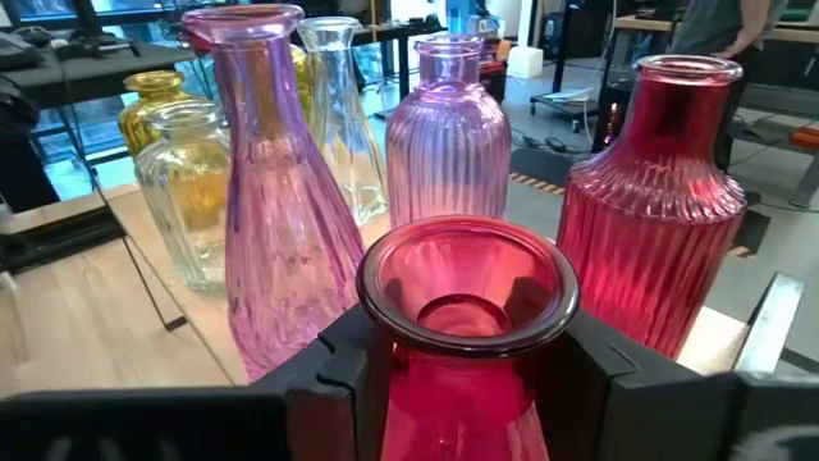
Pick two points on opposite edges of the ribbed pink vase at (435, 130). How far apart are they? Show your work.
True size: about 5.6 cm
Edges: (387, 133), (508, 126)
Size in the image = sqrt((508 - 387)^2 + (133 - 126)^2) = 121 px
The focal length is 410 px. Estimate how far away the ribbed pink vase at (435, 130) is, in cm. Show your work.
Depth = focal length * true size / size in the image = 410 * 5.6 / 121 = 19.0 cm
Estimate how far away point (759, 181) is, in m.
2.40
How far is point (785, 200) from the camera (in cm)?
220.7
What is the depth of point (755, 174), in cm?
246.2
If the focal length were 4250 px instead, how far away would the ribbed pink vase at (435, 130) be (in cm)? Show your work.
Depth = focal length * true size / size in the image = 4250 * 5.6 / 121 = 196.7 cm
